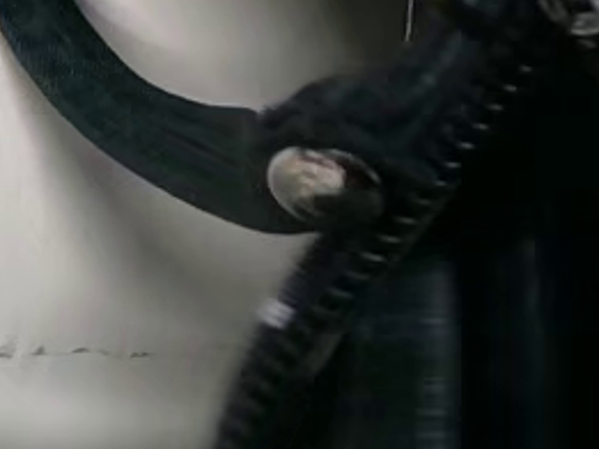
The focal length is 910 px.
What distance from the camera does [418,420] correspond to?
6.2cm

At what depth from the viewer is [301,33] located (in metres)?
0.12

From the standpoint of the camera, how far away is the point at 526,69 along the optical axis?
0.200ft

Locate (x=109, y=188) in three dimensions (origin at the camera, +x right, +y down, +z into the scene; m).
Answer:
(-0.020, -0.004, 0.099)

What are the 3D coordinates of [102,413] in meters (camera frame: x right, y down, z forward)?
(-0.020, 0.020, 0.102)

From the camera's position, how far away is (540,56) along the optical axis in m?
0.06

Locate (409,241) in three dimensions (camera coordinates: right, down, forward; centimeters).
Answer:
(0.8, 0.1, 6.6)

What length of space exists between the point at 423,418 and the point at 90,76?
0.05 metres

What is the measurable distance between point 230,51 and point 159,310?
0.104ft

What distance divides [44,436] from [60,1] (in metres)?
0.04

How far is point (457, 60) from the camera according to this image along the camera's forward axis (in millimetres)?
62

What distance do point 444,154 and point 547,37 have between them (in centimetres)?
1.1

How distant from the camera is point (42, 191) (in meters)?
0.10

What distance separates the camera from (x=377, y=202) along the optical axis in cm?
6.5

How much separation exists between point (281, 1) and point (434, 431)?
69 mm

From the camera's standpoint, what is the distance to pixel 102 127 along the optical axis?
0.10 m

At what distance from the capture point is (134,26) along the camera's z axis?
0.328 feet
